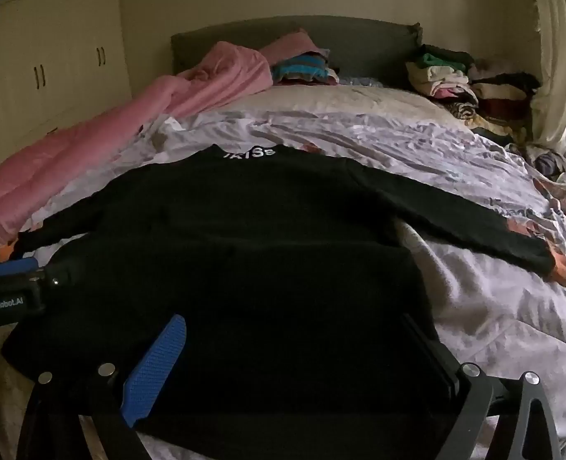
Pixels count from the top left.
Tell me the distance from the viewpoint to the point at (282, 106). (in inches) Return JSON.
Answer:
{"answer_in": 36.8}
What's nearer the camera in this picture, the lilac patterned quilt @ (498, 305) or the point at (305, 130)? Return JSON.
Answer:
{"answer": "lilac patterned quilt @ (498, 305)"}
distance from camera to the point at (134, 274) (inches)? Return JSON.
Answer:
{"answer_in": 8.8}
